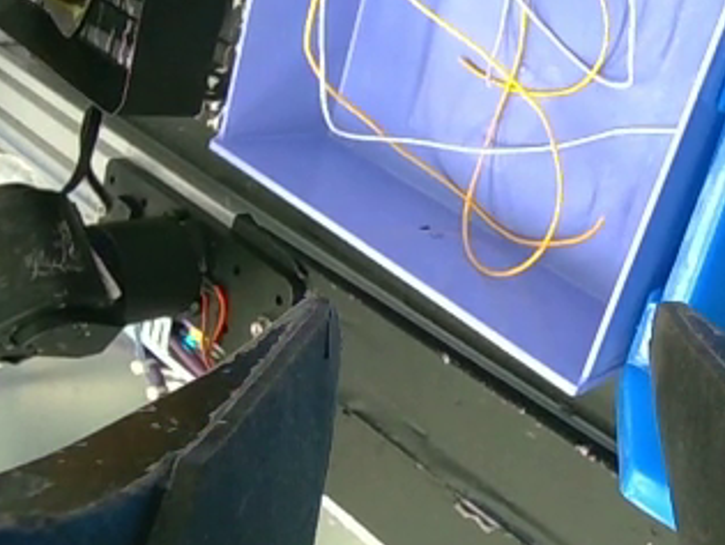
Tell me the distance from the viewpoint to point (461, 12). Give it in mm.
416 mm
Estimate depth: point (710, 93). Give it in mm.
275 mm
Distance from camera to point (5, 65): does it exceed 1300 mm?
No
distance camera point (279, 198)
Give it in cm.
53.7 cm
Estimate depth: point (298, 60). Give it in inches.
17.8 in
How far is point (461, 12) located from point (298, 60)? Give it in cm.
8.7 cm
